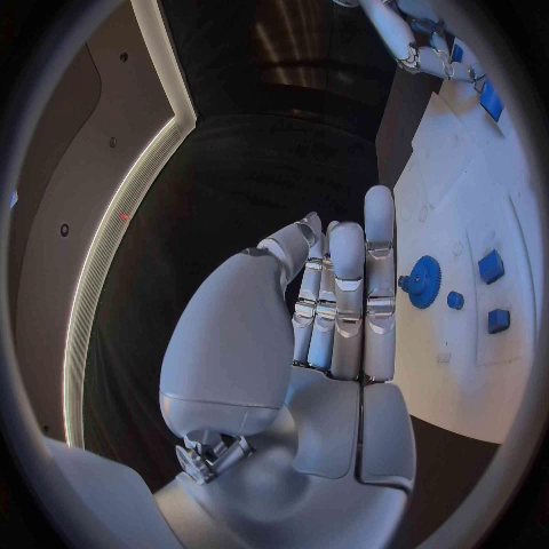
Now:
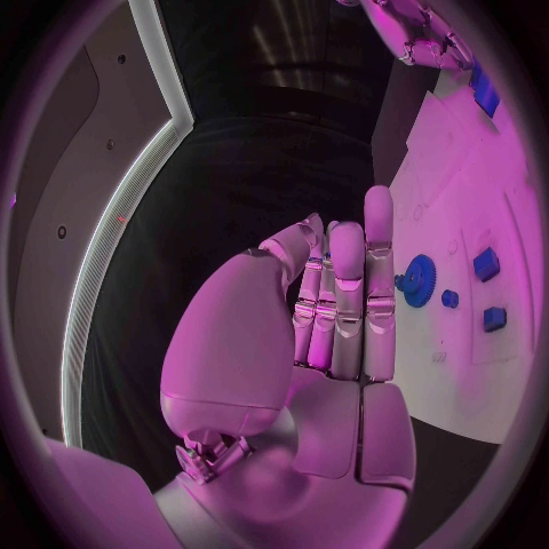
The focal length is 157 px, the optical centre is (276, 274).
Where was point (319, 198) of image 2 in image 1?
[323, 197]
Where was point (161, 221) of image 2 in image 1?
[164, 218]
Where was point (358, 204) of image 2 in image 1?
[360, 203]
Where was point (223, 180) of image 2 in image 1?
[226, 177]
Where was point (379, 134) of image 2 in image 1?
[383, 133]
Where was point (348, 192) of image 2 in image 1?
[351, 191]
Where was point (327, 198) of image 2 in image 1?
[331, 197]
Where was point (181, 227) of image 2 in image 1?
[183, 224]
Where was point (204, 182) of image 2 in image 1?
[206, 180]
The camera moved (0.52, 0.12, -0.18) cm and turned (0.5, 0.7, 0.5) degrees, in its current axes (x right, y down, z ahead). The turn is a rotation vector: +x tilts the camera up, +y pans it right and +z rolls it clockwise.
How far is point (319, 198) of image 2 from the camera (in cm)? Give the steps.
Same point in image 1: (323, 197)
Lens distortion: too large to triangulate
Depth ~ 70.8 cm
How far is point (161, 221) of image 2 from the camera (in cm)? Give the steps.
Same point in image 1: (164, 218)
Lens distortion: too large to triangulate
Depth ~ 87.3 cm
